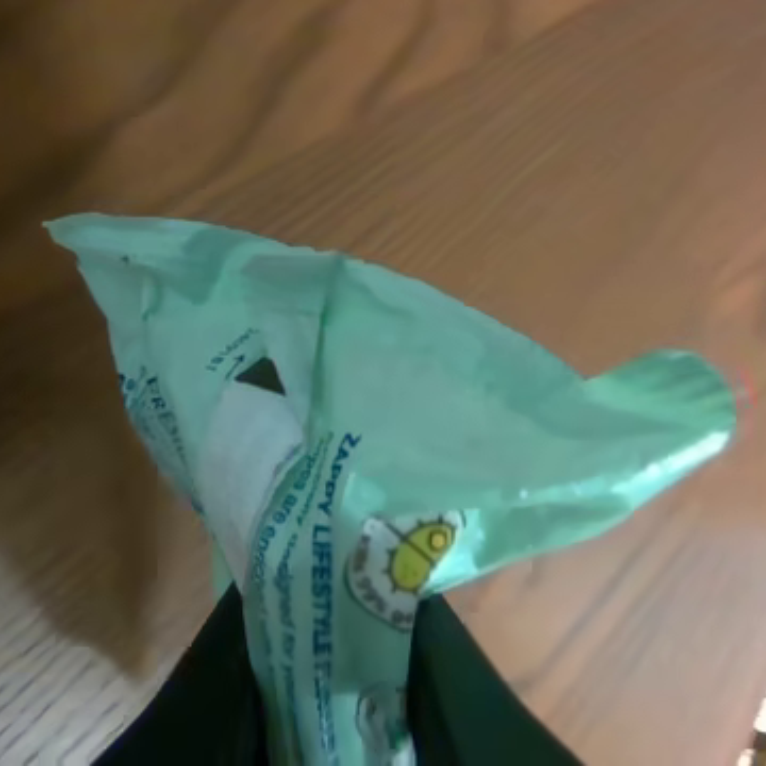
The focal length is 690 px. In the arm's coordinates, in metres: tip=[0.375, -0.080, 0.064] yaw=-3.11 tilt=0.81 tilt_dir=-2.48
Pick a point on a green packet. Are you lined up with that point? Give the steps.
Green packet: at (371, 490)
Where the gripper would land if lowered vertically: (104, 540)
Offset right in the picture ≈ -0.008 m (as if seen from straight overhead; perspective puts the point's pixel right of the landing spot)
Offset up in the picture ≈ 0.022 m
Picture right, in the arm's axes = (cos(yaw), sin(yaw)) = (cos(-3.11), sin(-3.11)) = (-1.000, -0.032)
Picture up, in the arm's axes = (-sin(yaw), cos(yaw)) = (0.032, -1.000)
Move = offset right × picture right + offset up × picture up = -0.008 × (-1.000, -0.032) + 0.022 × (0.032, -1.000) = (0.009, -0.022) m
New position = tip + move = (0.375, -0.080) + (0.009, -0.022) = (0.384, -0.102) m
Distance to move = √(0.009² + (-0.022)²) = 0.024 m
Lined up (within 0.02 m)? 0.024 ≥ 0.02, so no
